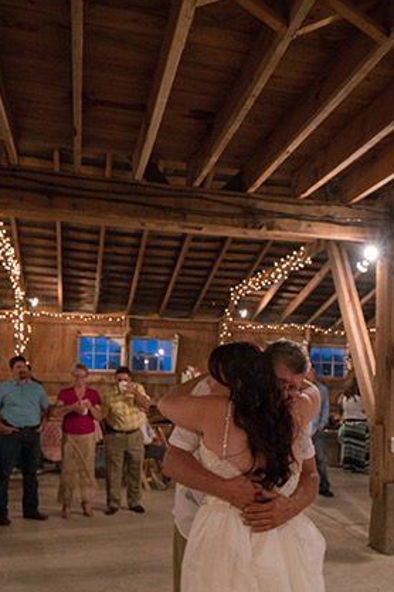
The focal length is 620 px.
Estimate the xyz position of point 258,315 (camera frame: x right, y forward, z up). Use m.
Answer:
(1.62, 16.12, -0.53)

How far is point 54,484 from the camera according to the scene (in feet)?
32.3

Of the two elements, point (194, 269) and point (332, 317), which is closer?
point (194, 269)

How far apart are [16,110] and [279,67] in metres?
2.14

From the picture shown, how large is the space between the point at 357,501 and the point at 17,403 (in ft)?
15.8

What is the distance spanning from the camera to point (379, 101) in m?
4.76

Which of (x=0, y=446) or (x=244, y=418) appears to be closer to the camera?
(x=244, y=418)

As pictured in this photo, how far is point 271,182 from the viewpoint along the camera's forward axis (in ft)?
24.0

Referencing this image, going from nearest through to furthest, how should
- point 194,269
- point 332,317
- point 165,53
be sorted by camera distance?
point 165,53, point 194,269, point 332,317

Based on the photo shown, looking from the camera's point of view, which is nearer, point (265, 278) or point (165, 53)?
point (165, 53)

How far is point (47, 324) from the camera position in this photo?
1534 cm

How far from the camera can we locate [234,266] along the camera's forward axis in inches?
542

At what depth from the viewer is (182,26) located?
349cm

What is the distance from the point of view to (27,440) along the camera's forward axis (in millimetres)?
7190

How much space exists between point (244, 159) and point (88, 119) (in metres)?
1.49

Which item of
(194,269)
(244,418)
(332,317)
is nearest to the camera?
(244,418)

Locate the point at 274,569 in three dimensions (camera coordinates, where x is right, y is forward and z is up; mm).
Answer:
(279, 2135, -998)

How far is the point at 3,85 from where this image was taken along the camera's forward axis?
15.3 ft

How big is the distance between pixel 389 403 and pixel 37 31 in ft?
14.4

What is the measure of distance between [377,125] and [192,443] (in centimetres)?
323

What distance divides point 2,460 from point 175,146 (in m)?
3.96

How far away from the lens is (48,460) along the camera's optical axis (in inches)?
421

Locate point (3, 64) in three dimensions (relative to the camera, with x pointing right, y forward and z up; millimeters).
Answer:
(-1290, 4561, 1533)
